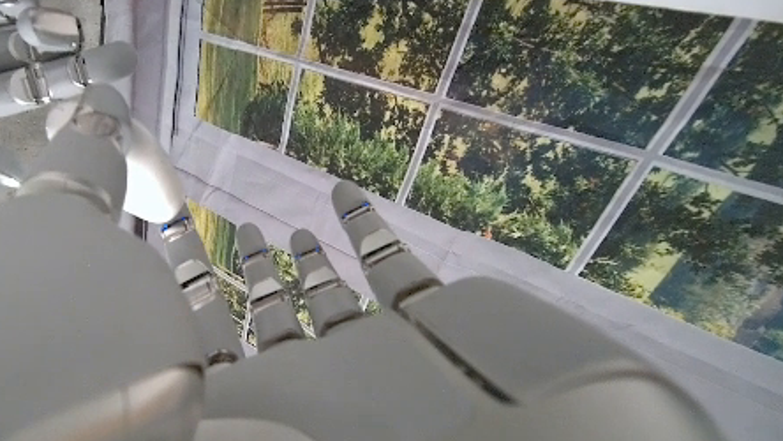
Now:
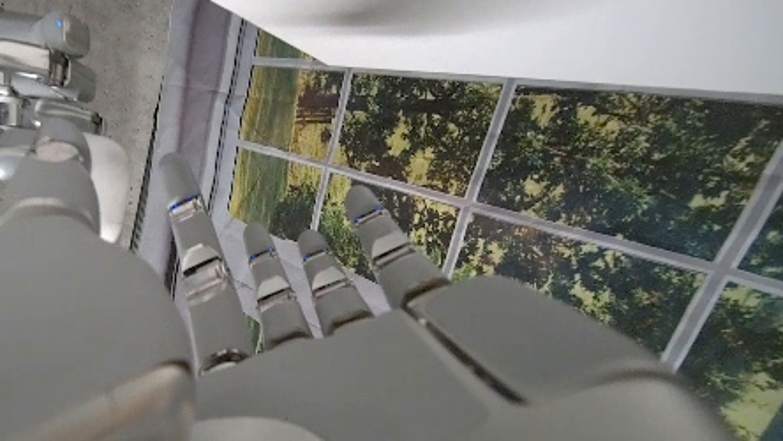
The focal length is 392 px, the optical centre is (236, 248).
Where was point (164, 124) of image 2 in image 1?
[114, 11]
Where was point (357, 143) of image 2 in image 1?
[329, 36]
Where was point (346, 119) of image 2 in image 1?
[318, 7]
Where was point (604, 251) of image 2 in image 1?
[555, 143]
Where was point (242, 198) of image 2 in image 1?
[209, 98]
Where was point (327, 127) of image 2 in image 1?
[298, 17]
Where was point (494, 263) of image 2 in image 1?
[457, 158]
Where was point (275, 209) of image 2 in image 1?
[246, 109]
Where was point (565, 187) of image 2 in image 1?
[529, 81]
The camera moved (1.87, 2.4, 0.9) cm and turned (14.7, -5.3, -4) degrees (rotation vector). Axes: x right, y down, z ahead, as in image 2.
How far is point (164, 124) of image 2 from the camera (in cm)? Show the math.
Match in image 1: (114, 11)
Lens distortion: small, but non-square pixels can throw off triangulation
Depth by eye ≈ 85.8 cm
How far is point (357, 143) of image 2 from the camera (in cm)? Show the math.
Match in image 1: (329, 36)
Lens distortion: small, but non-square pixels can throw off triangulation
Depth by eye ≈ 54.9 cm
